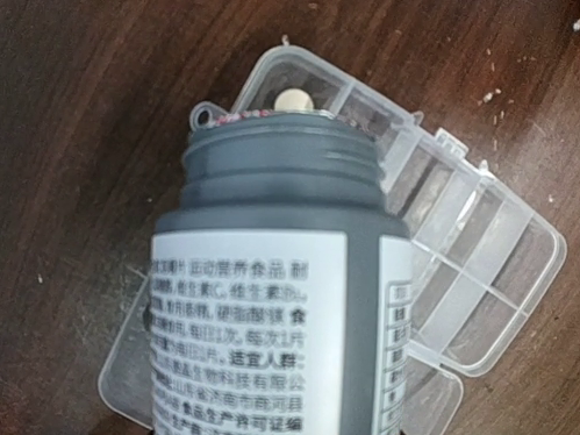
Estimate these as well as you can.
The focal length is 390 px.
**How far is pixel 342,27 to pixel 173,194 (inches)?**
That's roughly 3.2 inches.

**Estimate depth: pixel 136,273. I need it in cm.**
It's about 13.6 centimeters away.

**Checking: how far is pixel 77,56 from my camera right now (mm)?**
Close to 119 millimeters.

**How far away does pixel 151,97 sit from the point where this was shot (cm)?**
About 12.4 centimeters.

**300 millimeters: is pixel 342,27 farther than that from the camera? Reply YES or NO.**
NO

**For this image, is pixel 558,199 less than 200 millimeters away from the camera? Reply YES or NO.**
YES

